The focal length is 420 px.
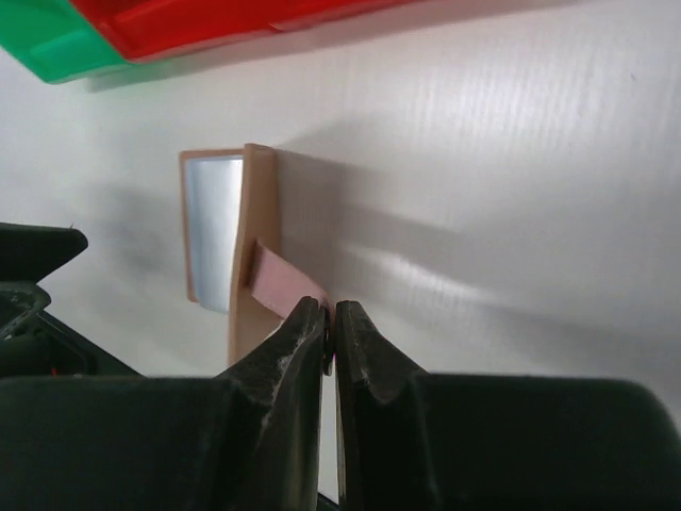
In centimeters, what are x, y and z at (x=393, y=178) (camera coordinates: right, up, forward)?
(2.6, 3.7, 20.2)

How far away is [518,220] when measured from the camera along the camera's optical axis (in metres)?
0.175

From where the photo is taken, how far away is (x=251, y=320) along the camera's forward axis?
7.48 inches

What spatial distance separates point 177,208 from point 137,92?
89 mm

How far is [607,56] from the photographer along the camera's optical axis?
0.150m

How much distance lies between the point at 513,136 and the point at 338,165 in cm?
8.5

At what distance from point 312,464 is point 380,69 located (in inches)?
6.88

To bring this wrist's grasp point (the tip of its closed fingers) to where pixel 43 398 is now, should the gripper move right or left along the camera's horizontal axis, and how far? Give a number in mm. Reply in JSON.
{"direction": "left", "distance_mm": 21}

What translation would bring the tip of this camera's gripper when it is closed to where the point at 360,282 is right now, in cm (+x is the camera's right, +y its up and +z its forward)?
(1.3, 0.4, 7.3)

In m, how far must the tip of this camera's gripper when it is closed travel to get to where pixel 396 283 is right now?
0.069

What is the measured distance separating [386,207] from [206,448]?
0.183m

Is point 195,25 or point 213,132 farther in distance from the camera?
point 213,132

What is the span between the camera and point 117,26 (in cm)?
22.9

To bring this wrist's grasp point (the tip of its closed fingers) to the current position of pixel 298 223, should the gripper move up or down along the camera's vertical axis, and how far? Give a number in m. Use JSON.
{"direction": "up", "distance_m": 0.037}

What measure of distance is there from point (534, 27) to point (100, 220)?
0.345 metres

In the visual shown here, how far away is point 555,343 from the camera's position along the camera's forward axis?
6.90 inches

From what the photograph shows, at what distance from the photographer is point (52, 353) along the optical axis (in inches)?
17.23

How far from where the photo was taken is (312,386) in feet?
0.267

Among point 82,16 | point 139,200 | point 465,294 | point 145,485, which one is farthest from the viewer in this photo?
point 139,200

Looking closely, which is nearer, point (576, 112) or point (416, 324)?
point (576, 112)

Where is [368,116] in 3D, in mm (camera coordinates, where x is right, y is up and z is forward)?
(14, 67, 204)

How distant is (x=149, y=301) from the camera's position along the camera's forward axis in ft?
1.098

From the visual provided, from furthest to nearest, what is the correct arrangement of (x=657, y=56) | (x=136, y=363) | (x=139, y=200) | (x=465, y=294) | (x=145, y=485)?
1. (x=136, y=363)
2. (x=139, y=200)
3. (x=465, y=294)
4. (x=657, y=56)
5. (x=145, y=485)

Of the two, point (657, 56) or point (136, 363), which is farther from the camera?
point (136, 363)

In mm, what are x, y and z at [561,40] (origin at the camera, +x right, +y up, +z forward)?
(83, 80, 156)

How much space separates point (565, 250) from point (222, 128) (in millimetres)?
201

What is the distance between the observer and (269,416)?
0.151ft
